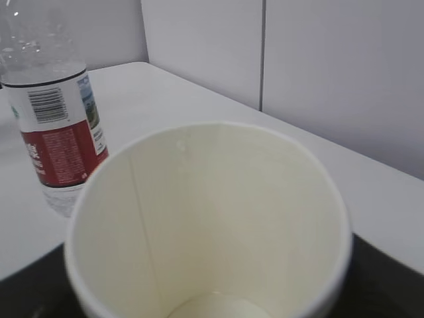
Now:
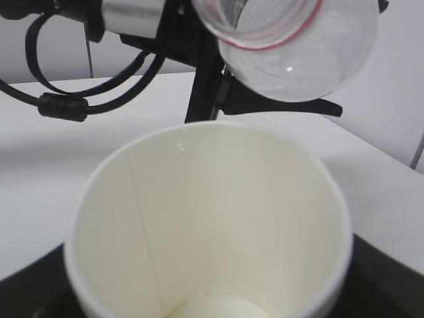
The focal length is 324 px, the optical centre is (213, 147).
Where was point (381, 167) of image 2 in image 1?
[236, 115]
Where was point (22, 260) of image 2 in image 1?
out of view
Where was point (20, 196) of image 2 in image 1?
out of view
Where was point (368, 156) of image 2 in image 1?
[228, 109]
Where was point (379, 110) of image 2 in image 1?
[235, 74]
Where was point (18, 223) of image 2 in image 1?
out of view
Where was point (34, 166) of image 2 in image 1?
out of view
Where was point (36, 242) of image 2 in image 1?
out of view
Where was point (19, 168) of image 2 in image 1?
out of view
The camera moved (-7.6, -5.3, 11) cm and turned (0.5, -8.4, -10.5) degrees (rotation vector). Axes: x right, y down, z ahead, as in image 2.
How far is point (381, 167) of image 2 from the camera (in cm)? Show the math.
In image 1: (236, 115)
Lens distortion: small
Without the rotation = (236, 115) rotated by (-0.5, 8.4, 10.5) degrees = (290, 126)
Shift in x = 290 - 381 = -91 px
Pixels from centre = 290 - 213 = 77 px
Depth = (focal length * move right - pixels from centre * move ahead) / shift = (324 * (-7.6) - 77 * 11) / (-91) = (-2462.4 - 847) / (-91) = -3309.4 / (-91) = 36.4 cm
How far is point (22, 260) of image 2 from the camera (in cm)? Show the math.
In image 1: out of view, so can't triangulate
Estimated depth ≈ 23.7 cm
